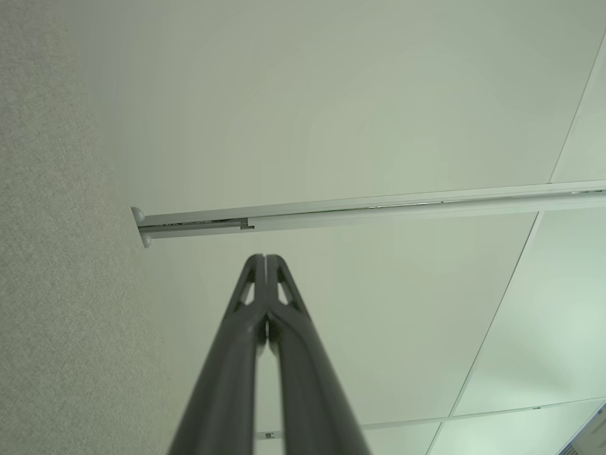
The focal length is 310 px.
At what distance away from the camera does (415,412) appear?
1287 millimetres

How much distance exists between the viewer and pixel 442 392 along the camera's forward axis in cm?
123.9

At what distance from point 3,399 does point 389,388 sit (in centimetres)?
125.5

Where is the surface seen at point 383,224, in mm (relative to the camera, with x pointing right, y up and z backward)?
(208, 8, -829)

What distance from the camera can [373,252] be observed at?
2.838 feet

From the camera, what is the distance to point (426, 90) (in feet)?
2.248

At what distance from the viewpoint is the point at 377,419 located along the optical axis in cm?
127.2

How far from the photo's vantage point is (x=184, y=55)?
57.5 cm

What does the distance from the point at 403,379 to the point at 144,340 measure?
3.553 feet

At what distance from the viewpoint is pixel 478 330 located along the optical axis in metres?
1.086

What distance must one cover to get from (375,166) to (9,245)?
697mm

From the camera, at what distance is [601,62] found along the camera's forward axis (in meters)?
0.703

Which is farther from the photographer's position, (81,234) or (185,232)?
(185,232)

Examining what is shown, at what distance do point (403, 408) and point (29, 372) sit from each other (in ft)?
4.577

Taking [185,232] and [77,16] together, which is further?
[185,232]

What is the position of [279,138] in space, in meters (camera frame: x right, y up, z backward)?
(-0.052, 0.195, -0.681)

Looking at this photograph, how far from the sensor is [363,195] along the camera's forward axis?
2.562 feet

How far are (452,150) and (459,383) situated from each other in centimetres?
95.2

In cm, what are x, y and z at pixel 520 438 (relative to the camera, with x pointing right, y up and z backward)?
(105.5, -102.5, -150.2)

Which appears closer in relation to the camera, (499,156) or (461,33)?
(461,33)

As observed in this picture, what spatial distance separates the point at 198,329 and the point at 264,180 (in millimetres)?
508

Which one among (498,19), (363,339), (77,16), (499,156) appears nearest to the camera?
(77,16)

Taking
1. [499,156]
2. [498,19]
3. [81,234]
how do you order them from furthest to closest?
[499,156] > [498,19] > [81,234]
